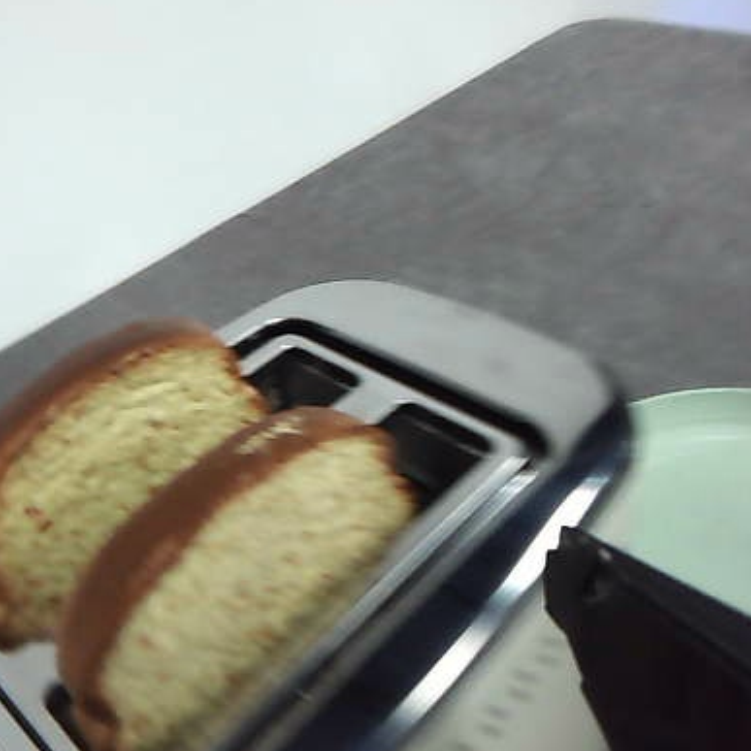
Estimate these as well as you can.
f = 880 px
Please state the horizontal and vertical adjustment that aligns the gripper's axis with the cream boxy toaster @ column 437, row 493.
It's 2.1 inches to the right and 2.1 inches down in the gripper's frame.
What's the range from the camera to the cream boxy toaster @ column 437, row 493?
Approximately 10.3 inches.
